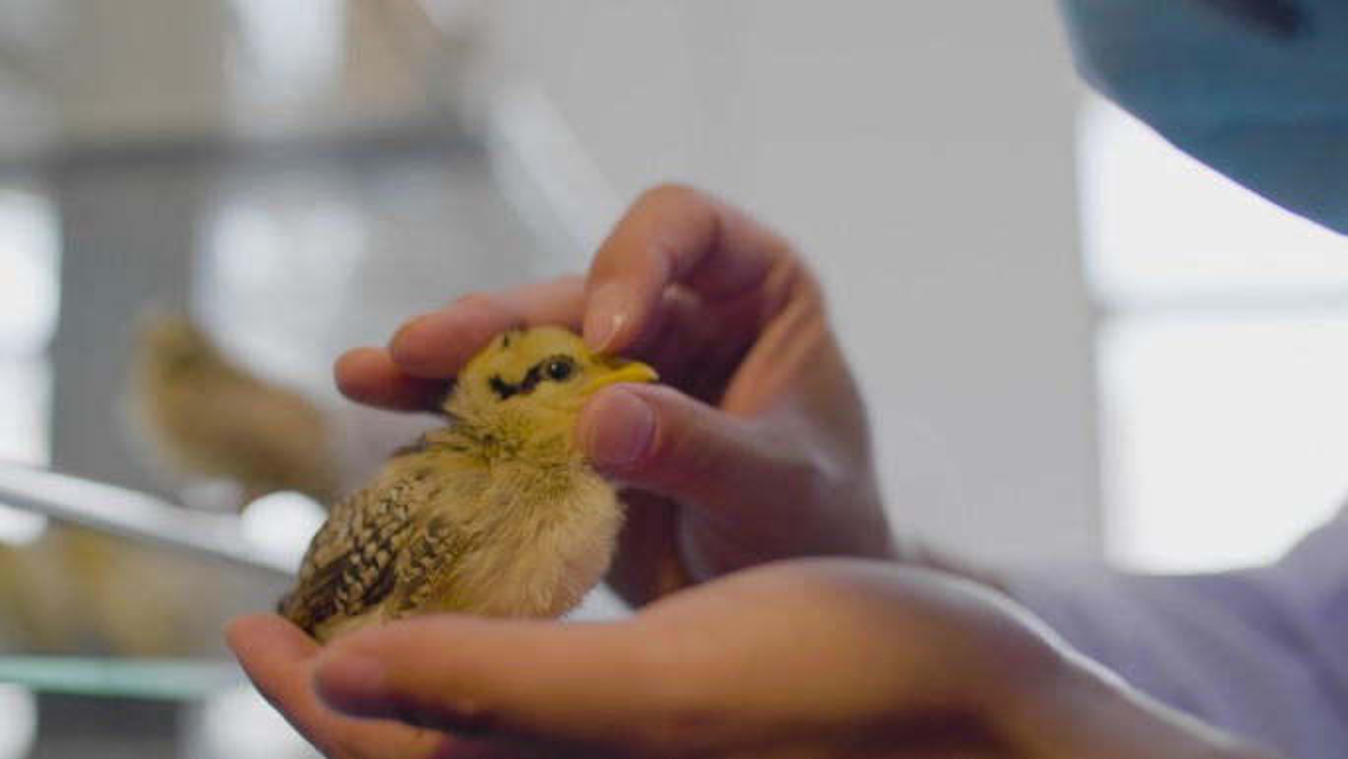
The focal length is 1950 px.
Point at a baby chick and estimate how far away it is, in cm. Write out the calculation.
Location: (477, 501)
Edges: (320, 639), (639, 363)
Apparent span = sqrt((639 - 320)^2 + (639 - 363)^2) = 422 px
True span: about 7.6 cm
Distance = focal length * true span / apparent span = 1950 * 7.6 / 422 = 35.1 cm
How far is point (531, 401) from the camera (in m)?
0.364
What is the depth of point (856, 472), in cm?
45.7
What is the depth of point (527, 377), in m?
0.365
